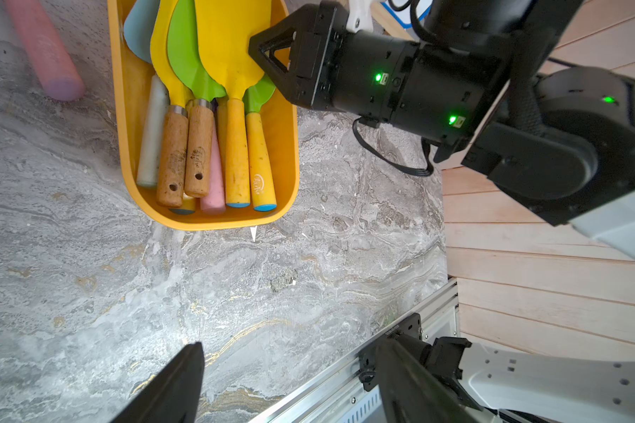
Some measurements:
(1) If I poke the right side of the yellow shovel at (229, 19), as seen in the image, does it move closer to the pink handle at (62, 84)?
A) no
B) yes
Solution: B
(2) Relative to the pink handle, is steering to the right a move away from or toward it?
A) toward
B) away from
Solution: B
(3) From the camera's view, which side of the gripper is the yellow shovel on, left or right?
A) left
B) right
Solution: A
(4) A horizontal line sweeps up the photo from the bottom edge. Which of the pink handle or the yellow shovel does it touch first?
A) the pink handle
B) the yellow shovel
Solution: A
